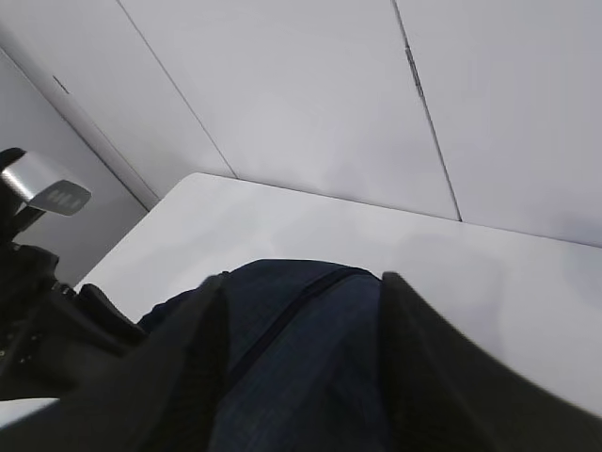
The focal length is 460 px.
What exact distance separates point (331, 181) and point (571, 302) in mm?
308

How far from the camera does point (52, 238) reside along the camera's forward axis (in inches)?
40.18

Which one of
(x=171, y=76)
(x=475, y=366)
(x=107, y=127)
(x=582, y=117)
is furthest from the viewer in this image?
(x=107, y=127)

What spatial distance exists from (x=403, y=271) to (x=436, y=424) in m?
0.434

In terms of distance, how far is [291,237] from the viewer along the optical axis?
620 millimetres

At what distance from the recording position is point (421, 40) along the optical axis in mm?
361

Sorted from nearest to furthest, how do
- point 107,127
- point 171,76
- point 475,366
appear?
point 475,366
point 171,76
point 107,127

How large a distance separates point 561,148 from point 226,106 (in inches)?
15.88

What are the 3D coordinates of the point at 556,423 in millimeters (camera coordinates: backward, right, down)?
(-61, 33, 28)

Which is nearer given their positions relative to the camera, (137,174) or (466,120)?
(466,120)

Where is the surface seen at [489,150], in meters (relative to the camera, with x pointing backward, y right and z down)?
(-0.405, 0.163, -0.051)

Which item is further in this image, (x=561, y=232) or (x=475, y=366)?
(x=561, y=232)

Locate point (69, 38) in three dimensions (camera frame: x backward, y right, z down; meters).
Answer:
(-0.724, -0.364, -0.266)

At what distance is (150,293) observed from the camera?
0.675 meters

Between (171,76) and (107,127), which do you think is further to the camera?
(107,127)

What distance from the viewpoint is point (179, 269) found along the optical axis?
68.6cm

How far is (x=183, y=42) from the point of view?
557 millimetres

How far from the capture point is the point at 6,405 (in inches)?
24.46

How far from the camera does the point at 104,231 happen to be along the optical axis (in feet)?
3.639

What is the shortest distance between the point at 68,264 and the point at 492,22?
3.353 feet

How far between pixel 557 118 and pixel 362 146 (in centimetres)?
20.5

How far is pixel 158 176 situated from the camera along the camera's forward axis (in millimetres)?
988
